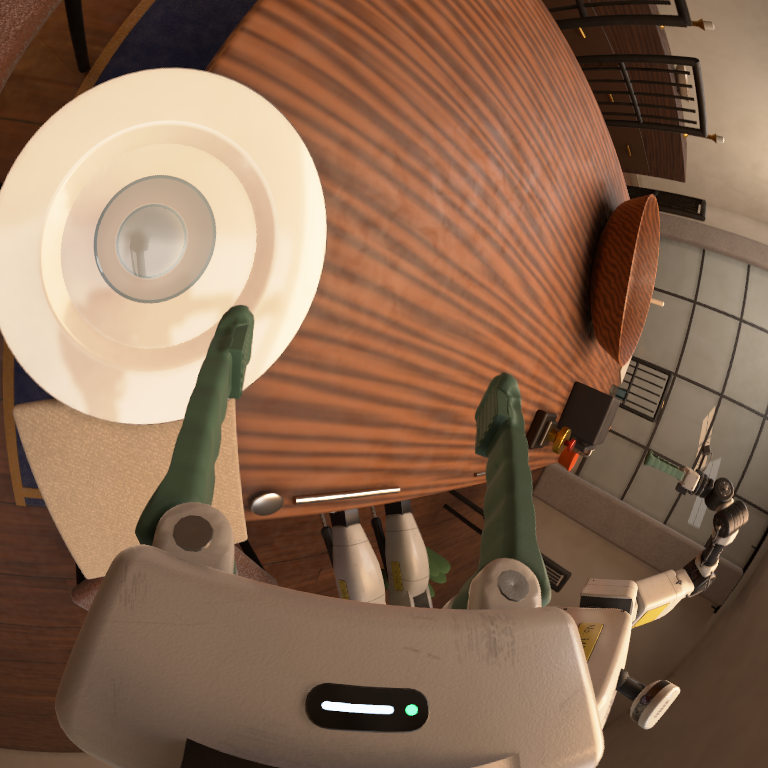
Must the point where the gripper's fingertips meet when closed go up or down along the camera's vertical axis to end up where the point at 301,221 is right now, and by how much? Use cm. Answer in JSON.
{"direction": "up", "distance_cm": 13.4}

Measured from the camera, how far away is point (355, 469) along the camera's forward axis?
0.468 meters

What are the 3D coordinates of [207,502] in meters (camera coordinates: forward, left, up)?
(0.081, 0.048, -0.032)

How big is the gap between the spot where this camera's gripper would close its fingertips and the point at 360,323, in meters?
0.214

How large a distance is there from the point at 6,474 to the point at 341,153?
4.341 feet

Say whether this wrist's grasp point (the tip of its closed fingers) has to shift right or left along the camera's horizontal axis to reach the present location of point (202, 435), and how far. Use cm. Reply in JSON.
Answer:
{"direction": "left", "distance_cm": 4.6}

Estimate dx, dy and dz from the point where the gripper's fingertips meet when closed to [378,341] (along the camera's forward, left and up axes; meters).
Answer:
(0.232, 0.000, 0.041)

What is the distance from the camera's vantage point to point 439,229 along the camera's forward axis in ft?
1.321

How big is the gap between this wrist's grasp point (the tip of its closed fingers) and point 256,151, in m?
0.212

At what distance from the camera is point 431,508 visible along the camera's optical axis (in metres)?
2.311

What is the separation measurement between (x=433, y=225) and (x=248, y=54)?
0.292m

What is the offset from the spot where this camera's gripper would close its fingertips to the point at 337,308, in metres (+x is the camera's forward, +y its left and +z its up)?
(0.178, 0.043, 0.070)

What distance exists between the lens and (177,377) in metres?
0.256

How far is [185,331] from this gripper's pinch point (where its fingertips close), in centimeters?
18.5

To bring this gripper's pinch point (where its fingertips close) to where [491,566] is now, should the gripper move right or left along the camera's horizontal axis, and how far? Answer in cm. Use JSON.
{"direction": "right", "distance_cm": 3.4}

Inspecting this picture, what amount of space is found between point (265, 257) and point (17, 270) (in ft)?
0.706

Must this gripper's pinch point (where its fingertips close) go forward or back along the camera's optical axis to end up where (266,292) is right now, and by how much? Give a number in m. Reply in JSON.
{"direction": "forward", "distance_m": 0.107}

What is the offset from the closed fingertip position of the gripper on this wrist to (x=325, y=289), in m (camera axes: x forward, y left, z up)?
(0.160, 0.053, 0.086)

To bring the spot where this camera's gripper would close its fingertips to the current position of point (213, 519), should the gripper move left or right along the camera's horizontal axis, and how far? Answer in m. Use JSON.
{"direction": "left", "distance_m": 0.031}

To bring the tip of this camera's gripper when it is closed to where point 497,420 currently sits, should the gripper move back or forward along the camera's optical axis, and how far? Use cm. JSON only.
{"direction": "back", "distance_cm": 3.1}
